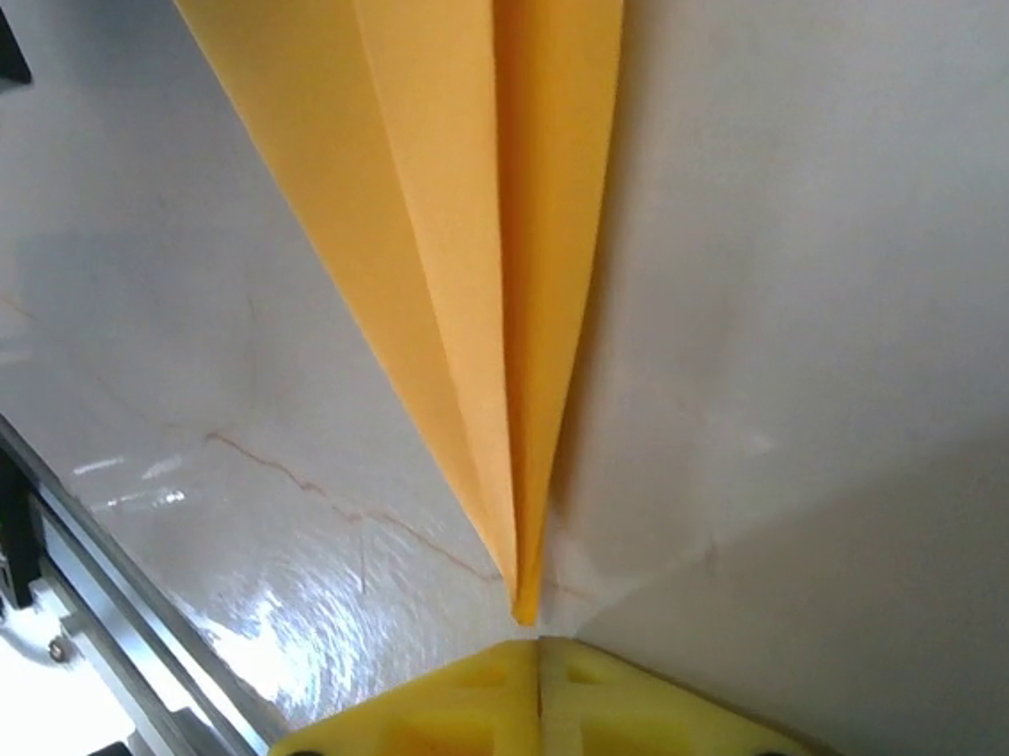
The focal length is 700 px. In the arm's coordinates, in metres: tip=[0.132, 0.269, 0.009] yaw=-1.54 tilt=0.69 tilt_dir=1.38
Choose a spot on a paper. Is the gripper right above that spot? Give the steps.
Paper: at (429, 134)
Where the gripper would land: (547, 671)
Gap right in the image ≈ -0.014 m
Gap up in the image ≈ 0.068 m
Image right, in the arm's axes = (cos(yaw), sin(yaw)) = (cos(-1.54), sin(-1.54)) = (0.031, -1.000)
Image up, in the arm's axes = (-sin(yaw), cos(yaw)) = (1.000, 0.031)
Move = gap right × image right + gap up × image up = -0.014 × (0.031, -1.000) + 0.068 × (1.000, 0.031) = (0.068, 0.016) m
New position = tip + move = (0.132, 0.269) + (0.068, 0.016) = (0.200, 0.285) m
Distance to move = √(0.068² + 0.016²) = 0.070 m
Lined up (within 0.02 m)? 0.070 ≥ 0.02, so no
